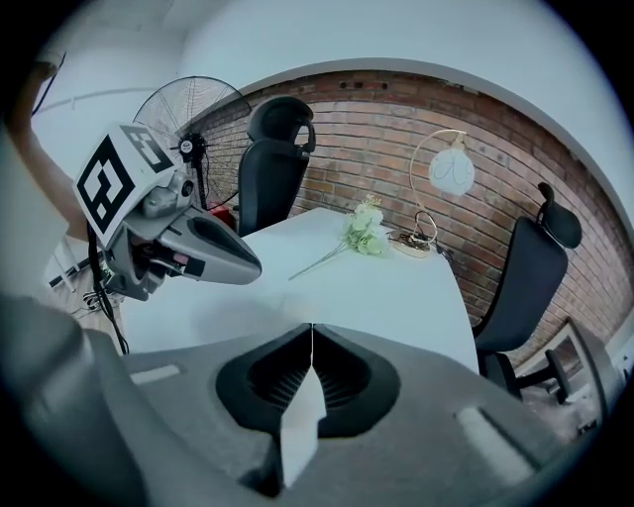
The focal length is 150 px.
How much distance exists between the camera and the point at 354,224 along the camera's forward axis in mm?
392

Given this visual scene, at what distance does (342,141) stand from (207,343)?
0.837 m

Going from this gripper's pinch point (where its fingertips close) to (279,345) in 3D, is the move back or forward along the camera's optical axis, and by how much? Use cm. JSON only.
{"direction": "back", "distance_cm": 3.0}

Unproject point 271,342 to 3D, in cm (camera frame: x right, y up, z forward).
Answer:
(-2.5, -5.4, 7.8)

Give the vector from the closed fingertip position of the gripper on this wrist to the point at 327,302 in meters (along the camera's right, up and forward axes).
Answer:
(0.028, -0.038, 0.147)

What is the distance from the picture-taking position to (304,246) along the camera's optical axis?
0.407 m

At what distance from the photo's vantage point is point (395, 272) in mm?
347

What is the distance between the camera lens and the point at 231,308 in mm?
216

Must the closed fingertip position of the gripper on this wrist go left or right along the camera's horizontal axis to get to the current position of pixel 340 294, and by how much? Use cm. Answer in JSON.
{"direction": "right", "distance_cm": 5.4}

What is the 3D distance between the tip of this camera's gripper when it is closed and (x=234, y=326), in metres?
0.152

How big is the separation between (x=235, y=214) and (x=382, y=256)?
129.4 centimetres

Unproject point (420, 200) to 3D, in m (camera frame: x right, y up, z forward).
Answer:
(0.453, 0.217, 0.549)

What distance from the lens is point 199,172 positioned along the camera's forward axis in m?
0.729

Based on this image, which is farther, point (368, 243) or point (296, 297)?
point (368, 243)

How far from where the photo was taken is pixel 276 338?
0.083 metres

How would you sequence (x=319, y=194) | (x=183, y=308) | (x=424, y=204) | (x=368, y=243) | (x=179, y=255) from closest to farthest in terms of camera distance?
(x=179, y=255), (x=183, y=308), (x=368, y=243), (x=424, y=204), (x=319, y=194)

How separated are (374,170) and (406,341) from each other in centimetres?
65.6

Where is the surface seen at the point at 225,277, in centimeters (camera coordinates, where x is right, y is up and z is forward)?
(-8.8, -2.6, 13.3)

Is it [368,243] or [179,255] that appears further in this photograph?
[368,243]

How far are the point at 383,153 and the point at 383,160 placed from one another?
0.030 meters

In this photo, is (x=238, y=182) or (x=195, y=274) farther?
(x=238, y=182)

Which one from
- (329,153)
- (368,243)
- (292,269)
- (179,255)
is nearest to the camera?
(179,255)

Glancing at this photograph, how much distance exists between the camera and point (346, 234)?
0.425 m

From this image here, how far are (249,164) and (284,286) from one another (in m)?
0.283

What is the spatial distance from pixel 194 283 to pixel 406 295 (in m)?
0.429

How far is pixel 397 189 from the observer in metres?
0.582

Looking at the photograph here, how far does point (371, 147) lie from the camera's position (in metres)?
0.562
